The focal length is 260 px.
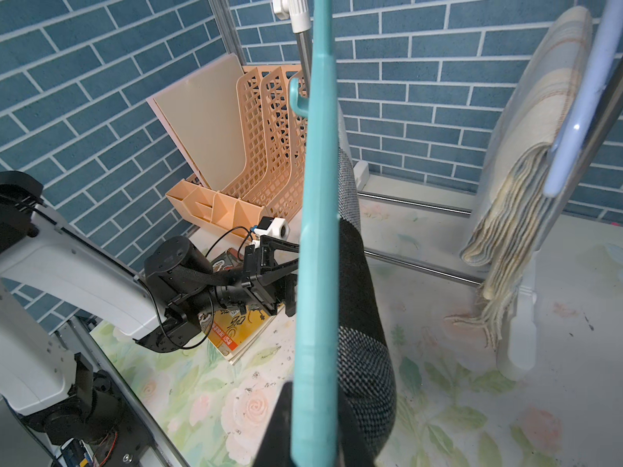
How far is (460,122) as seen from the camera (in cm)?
58.2

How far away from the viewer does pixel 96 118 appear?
0.554 meters

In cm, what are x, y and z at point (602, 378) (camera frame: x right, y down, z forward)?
(40.4, 18.8, 37.0)

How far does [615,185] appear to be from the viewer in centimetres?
49.1

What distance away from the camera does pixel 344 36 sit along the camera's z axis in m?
0.594

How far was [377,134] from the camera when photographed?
0.708 metres

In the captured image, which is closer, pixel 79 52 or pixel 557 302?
pixel 557 302

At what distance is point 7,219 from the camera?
0.219m

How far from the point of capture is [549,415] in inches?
13.79

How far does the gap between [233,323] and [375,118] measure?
1.847 ft

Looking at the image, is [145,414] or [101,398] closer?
[101,398]

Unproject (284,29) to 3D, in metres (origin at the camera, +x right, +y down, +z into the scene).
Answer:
(-0.068, -0.464, 0.659)

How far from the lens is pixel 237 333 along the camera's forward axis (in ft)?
1.550

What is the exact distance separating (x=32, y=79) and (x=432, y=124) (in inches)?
30.98

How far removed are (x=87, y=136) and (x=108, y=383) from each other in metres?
0.465

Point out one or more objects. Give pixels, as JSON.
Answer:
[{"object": "lavender hanger", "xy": [582, 121]}, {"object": "teal hanger", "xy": [315, 242]}]

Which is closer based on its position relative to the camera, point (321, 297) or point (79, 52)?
point (321, 297)

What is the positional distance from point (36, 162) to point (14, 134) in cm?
5.0
